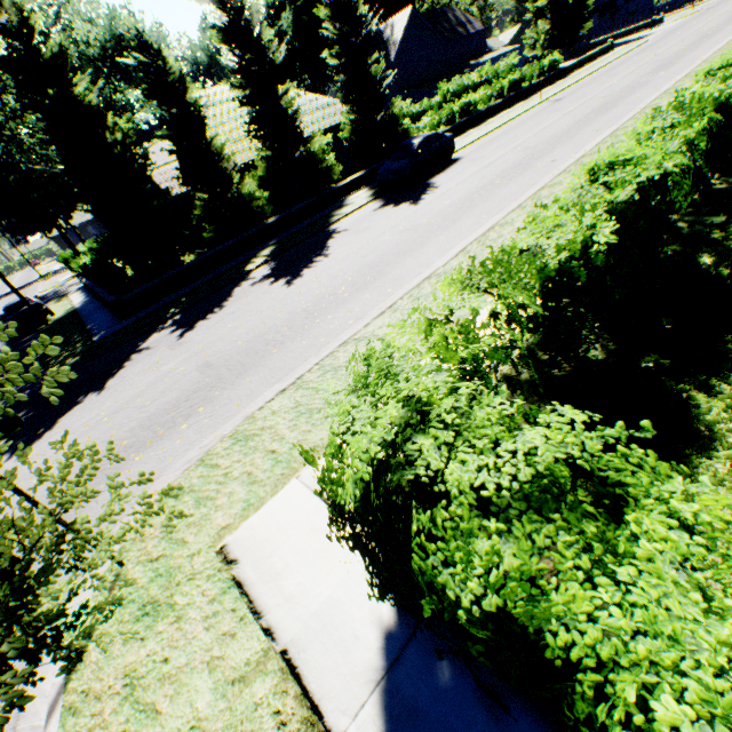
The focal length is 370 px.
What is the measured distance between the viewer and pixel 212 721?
2.99 meters

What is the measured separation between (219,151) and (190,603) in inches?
768

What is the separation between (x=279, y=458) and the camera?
5246 mm

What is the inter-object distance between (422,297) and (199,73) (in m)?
80.5

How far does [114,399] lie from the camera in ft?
29.9

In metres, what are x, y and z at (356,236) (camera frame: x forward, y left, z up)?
(13.77, 0.37, 4.89)

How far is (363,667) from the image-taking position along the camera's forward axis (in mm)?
2943

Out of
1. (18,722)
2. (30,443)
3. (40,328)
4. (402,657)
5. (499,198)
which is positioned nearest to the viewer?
(402,657)

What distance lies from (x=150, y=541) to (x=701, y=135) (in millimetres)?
10180

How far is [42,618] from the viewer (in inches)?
75.5

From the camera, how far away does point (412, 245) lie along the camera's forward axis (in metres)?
10.9

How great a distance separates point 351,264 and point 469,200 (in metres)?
4.88

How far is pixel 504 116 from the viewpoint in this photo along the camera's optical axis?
83.0 ft

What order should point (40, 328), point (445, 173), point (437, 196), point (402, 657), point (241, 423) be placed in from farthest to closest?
1. point (40, 328)
2. point (445, 173)
3. point (437, 196)
4. point (241, 423)
5. point (402, 657)

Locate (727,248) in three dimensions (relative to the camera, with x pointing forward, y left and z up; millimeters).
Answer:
(5648, -5587, 1809)

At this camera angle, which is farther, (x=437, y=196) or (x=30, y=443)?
(x=437, y=196)

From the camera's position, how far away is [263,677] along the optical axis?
10.2 feet

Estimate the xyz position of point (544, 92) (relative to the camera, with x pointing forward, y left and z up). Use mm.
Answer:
(28438, -13908, 21284)

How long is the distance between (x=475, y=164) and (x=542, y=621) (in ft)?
61.8

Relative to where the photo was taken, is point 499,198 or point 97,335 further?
point 97,335

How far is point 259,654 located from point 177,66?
2020 cm

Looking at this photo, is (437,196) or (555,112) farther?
(555,112)

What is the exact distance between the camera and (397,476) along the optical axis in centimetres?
225
